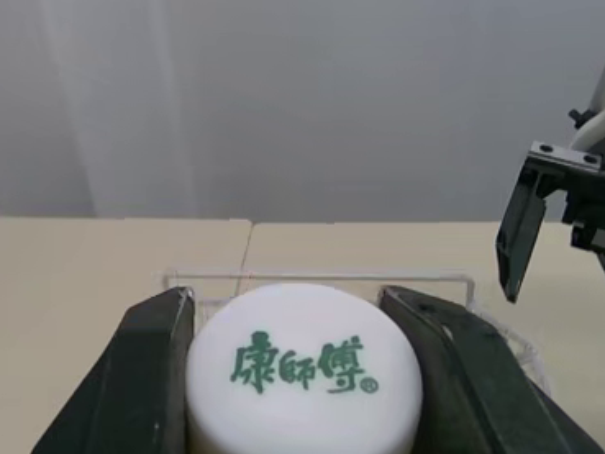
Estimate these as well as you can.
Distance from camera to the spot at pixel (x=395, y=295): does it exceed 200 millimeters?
no
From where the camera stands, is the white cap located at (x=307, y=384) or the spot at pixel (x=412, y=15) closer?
white cap located at (x=307, y=384)
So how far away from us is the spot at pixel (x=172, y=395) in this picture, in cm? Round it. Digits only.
7
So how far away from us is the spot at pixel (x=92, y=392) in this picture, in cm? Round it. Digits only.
7
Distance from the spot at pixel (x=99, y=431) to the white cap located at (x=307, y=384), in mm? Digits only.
27
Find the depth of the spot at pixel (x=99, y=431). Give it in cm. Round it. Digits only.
6
